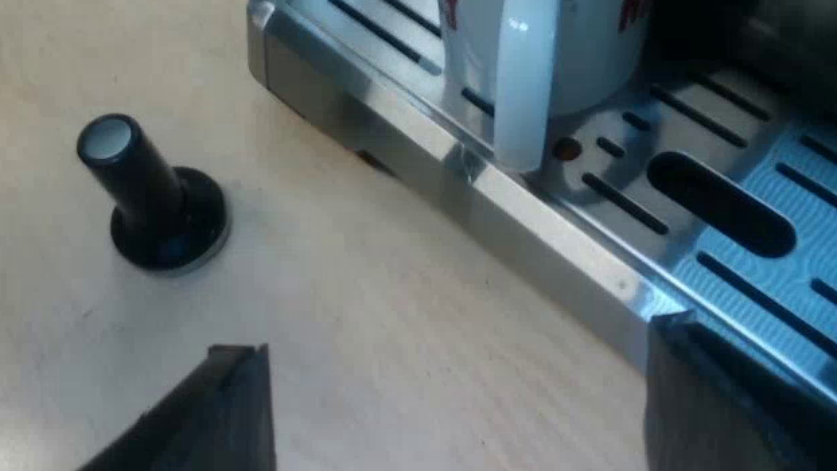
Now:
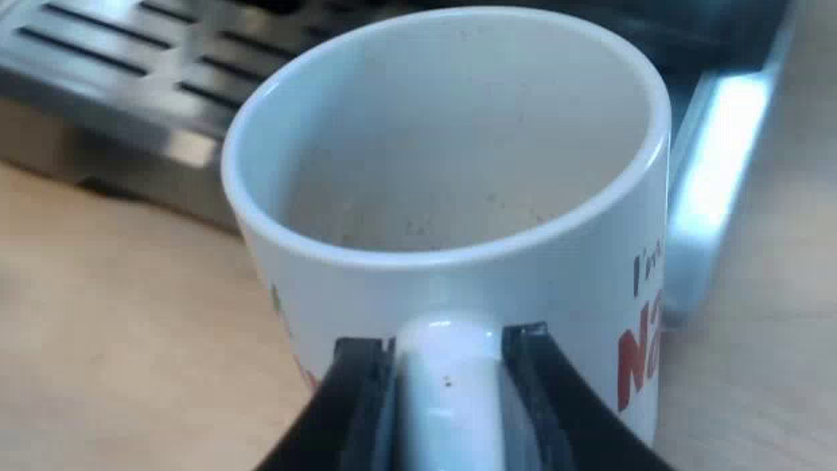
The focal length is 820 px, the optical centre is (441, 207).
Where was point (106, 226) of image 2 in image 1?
[360, 196]
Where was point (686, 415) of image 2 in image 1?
out of view
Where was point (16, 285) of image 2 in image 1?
[274, 230]
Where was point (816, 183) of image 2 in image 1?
out of view
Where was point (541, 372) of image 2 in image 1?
on the gripper
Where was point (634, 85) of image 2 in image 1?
out of view
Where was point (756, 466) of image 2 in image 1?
out of view
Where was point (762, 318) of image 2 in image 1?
out of view
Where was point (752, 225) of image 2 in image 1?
out of view
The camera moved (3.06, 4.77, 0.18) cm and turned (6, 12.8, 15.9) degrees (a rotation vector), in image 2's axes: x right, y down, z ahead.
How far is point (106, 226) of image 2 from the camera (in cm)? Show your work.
Same point in image 1: (360, 196)
Lens distortion: small
With the camera's turn undone = (360, 196) rotated by (-6, -12.8, -15.9) degrees = (181, 333)
Disparity in y = 333 − 226 = 107 px
Pixels from centre = 333 − 207 = 126 px
Depth = (focal length × move down − pixels from centre × move ahead) ÷ disparity = (820 × 4.77 − 126 × 0.18) ÷ 107 = (3911.4 − 22.68) ÷ 107 = 3888.72 ÷ 107 = 36.3 cm
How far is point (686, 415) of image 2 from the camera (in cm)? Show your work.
Same point in image 1: out of view, so can't triangulate
Depth by eye ≈ 30.4 cm
